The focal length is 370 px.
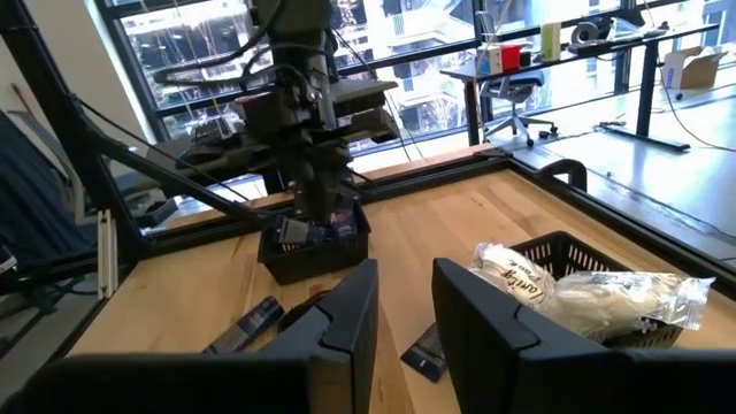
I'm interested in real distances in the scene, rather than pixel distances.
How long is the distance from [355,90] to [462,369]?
114.6cm

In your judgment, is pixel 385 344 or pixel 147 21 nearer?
pixel 385 344

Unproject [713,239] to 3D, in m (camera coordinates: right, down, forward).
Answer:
(1.510, 0.147, 1.651)

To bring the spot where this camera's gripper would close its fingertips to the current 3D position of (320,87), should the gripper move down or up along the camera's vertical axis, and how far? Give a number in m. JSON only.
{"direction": "up", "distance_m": 0.138}

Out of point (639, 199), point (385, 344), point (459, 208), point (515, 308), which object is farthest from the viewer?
point (639, 199)

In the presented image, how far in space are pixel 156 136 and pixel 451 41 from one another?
286.9 cm

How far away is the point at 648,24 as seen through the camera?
8.235 feet

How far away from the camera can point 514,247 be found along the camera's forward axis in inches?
15.71

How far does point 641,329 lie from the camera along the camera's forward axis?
0.904ft

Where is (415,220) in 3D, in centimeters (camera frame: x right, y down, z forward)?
(6.7, 2.2, 61.8)

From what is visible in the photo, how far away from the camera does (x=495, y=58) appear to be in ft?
7.102

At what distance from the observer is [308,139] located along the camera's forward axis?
0.368m

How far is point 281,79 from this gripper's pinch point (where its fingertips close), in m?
0.287

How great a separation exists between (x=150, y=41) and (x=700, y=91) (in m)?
4.987

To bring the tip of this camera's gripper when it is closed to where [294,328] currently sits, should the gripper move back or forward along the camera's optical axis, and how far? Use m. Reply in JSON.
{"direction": "back", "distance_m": 0.044}

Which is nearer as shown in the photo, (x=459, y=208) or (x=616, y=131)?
(x=459, y=208)

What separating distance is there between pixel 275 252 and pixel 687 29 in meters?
3.220

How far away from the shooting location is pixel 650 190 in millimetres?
2160

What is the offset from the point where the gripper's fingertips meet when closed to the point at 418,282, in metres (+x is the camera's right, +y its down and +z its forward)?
(0.043, 0.076, 0.357)

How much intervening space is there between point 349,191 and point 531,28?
3.542m

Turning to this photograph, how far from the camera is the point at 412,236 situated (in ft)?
1.871

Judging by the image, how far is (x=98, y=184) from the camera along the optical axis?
0.612m

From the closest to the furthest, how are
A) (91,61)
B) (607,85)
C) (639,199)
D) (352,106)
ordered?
(352,106), (639,199), (91,61), (607,85)

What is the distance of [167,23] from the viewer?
10.297 feet

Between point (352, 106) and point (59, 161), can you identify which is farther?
point (59, 161)

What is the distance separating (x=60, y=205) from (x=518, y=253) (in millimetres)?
3226

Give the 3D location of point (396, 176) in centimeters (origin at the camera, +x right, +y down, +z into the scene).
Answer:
(4.3, -6.3, 77.0)
